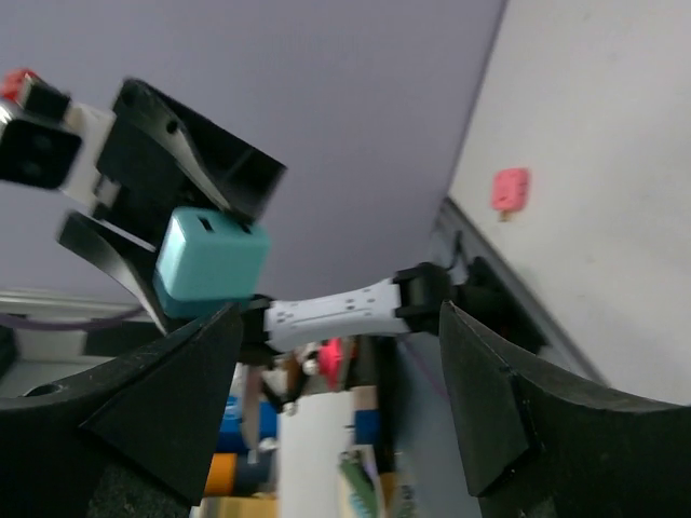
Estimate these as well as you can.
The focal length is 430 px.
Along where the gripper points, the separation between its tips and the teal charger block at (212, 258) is 0.032 m.
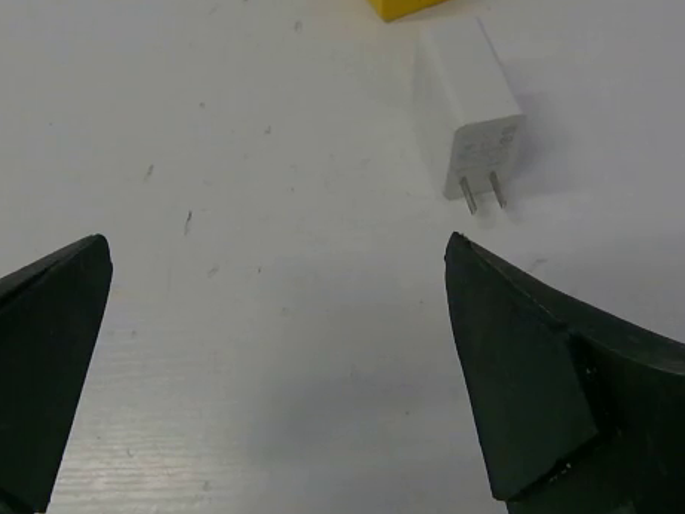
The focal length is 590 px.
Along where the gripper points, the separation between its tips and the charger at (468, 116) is 0.084 m.
